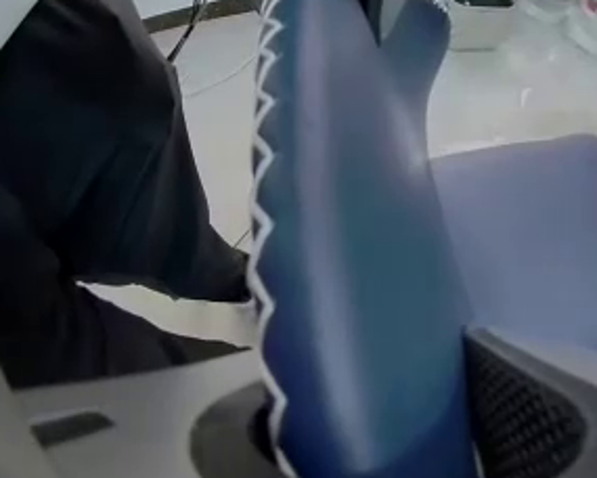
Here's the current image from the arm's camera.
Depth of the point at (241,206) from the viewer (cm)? I'd estimate 105 centimeters.
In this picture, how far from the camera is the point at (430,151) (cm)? Somewhere near 93 centimeters.
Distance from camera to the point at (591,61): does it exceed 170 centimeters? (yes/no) No.
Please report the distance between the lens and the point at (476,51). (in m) 0.99 meters, roughly.
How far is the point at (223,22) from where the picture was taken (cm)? Somewhere near 133 centimeters.
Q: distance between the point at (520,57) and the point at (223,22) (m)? I'd say 1.38 meters.
